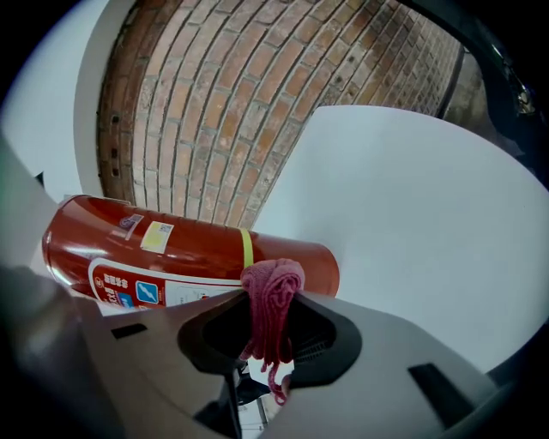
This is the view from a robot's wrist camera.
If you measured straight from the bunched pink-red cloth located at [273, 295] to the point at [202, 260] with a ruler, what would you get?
About 3 inches.
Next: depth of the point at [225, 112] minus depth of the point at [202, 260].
About 7 inches.
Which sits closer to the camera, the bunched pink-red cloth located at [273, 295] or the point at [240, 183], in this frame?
The bunched pink-red cloth located at [273, 295].
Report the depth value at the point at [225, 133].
About 13 inches.
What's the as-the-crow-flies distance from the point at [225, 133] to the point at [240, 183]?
About 7 inches.
